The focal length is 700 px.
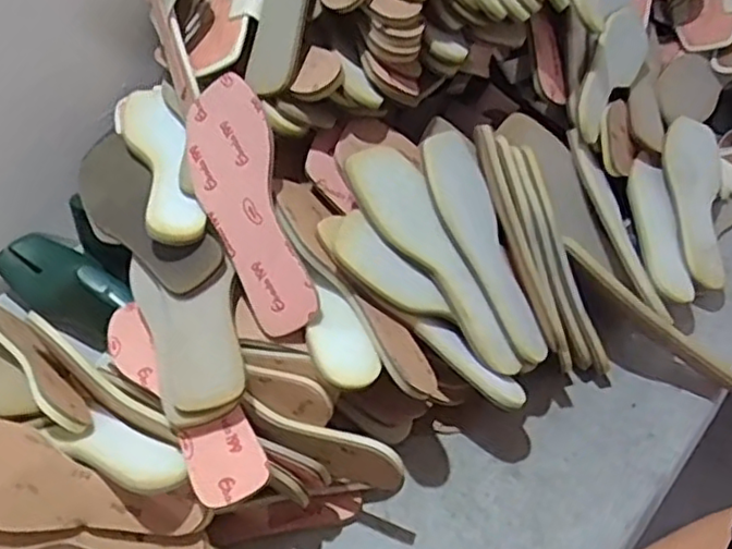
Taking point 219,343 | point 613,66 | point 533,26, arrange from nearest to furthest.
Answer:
point 219,343 → point 533,26 → point 613,66

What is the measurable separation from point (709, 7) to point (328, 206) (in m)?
0.576

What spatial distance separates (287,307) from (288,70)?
0.685 ft

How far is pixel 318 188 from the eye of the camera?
0.665 metres

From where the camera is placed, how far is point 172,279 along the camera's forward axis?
2.012 feet

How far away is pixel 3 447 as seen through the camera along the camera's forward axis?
1.888 ft

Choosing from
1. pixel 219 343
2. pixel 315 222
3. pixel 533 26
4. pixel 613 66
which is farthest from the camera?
pixel 613 66

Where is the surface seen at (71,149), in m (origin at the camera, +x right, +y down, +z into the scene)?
(-0.320, -0.134, 0.786)

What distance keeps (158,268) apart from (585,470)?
435 mm

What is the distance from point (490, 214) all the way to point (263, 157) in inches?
8.62

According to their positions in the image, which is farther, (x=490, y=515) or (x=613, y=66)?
(x=613, y=66)

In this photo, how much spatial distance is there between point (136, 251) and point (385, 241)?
22.7 cm

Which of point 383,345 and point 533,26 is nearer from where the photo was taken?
point 383,345

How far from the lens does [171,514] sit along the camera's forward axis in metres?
0.555

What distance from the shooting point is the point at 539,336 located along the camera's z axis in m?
0.650

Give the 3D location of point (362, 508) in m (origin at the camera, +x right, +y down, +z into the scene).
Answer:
(-0.003, 0.215, 0.628)

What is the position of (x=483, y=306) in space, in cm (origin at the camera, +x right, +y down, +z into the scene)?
(10.9, 3.0, 64.1)

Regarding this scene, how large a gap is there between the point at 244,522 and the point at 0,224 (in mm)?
423

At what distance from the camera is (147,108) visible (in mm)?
738

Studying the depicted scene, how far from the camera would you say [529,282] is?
66.1 cm

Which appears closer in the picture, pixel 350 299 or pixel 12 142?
pixel 350 299

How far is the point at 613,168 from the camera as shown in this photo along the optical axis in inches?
30.45

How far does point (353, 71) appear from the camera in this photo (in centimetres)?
64.8
